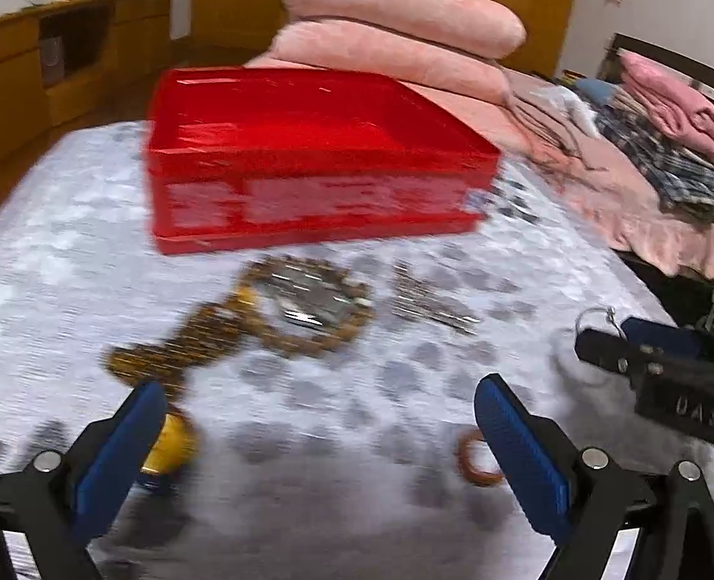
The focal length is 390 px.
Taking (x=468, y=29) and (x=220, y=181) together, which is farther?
(x=468, y=29)

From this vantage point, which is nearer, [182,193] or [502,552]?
[502,552]

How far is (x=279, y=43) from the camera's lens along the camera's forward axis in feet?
2.748

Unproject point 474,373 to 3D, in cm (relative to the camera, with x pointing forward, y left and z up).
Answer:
(19.6, -6.2, -4.4)

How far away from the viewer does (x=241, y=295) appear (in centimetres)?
19.1

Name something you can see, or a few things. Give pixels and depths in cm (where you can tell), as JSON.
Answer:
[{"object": "small orange ring", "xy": [478, 462]}, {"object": "brown bead necklace", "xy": [307, 304]}, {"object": "open red box", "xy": [320, 152], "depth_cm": 20.4}]

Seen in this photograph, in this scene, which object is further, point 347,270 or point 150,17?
point 150,17

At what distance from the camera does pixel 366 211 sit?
0.246 metres

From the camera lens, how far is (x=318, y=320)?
0.193 m

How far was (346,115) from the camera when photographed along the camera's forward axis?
421 mm

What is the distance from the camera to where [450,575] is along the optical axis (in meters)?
0.118

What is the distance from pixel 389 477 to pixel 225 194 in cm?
16.5

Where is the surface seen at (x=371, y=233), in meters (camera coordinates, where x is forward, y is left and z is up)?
(0.260, -0.010, 0.038)

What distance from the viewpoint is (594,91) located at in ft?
5.387

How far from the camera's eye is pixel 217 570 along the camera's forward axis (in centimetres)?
10.5

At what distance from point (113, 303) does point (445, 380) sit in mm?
180

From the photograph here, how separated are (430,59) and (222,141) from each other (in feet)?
2.373

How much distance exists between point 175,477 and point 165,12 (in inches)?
113.86
